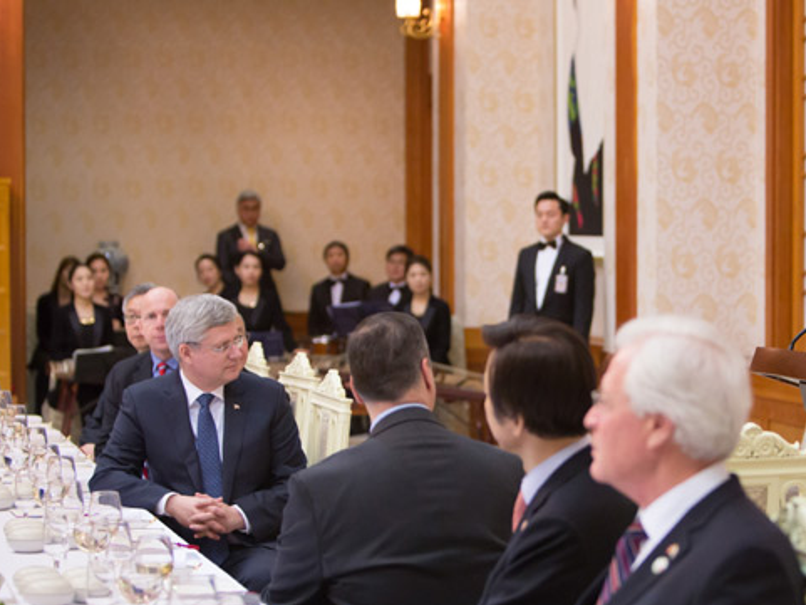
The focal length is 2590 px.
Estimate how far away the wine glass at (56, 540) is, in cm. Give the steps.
Edge pixels: (55, 512), (57, 567)
Real size: about 13.8 cm
Apparent size = sqrt((57 - 55)^2 + (567 - 512)^2) = 55 px
Distance = focal length * real size / apparent size = 2590 * 13.8 / 55 = 649.9 cm
